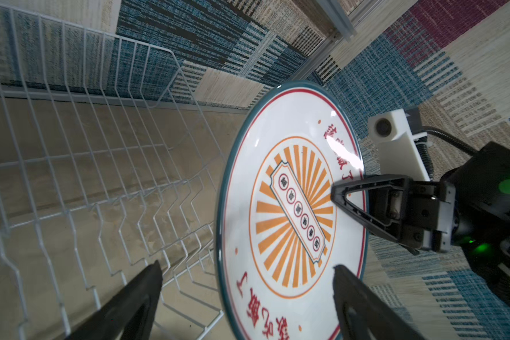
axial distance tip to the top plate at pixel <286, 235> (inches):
2
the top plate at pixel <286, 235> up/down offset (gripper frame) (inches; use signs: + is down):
1
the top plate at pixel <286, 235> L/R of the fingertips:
right
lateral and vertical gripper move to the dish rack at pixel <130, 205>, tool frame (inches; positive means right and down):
(-8, 5)
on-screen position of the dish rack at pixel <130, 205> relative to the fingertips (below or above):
above
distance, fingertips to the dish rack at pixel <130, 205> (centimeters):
31
